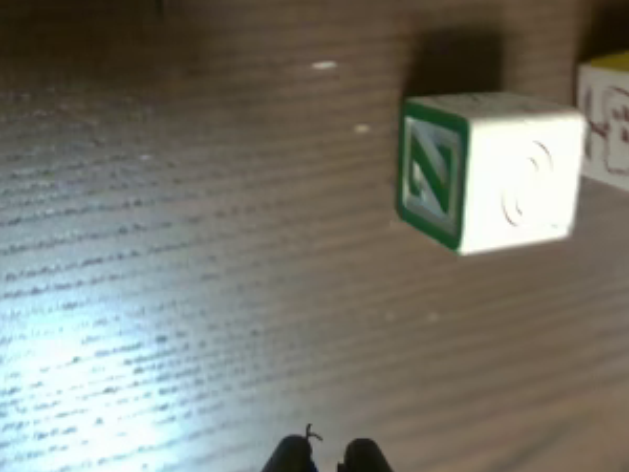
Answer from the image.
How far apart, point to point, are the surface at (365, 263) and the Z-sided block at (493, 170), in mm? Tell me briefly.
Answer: The estimated distance from the Z-sided block at (493, 170) to the surface at (365, 263) is 45 millimetres.
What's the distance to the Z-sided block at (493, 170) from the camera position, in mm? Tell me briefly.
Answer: The distance between the lens and the Z-sided block at (493, 170) is 142 millimetres.
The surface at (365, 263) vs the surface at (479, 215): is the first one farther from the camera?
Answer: yep
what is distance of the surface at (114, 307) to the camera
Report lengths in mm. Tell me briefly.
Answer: The surface at (114, 307) lies at roughly 152 millimetres from the camera.
